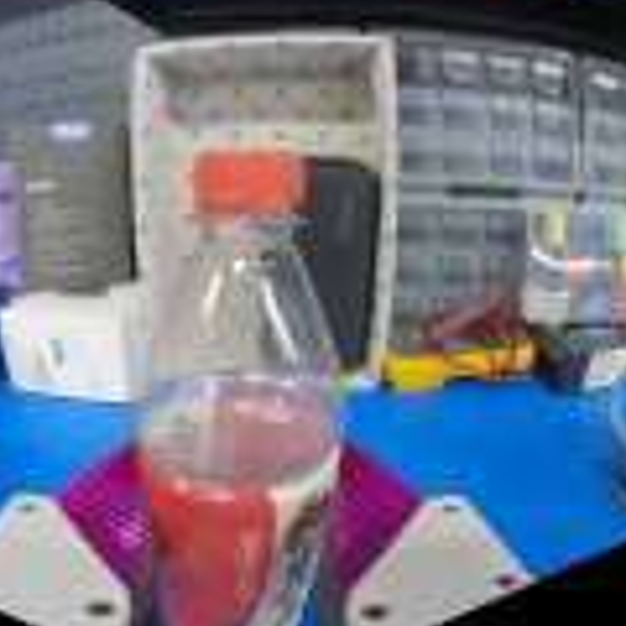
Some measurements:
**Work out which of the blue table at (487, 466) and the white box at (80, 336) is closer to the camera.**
blue table

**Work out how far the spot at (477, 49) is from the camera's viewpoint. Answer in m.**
0.431

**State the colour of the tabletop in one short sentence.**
The tabletop is blue.

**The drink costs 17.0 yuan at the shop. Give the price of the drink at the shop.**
17.0 yuan

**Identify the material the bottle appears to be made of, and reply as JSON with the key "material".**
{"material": "clear plastic"}

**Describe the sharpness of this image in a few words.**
Blurry and low resolution

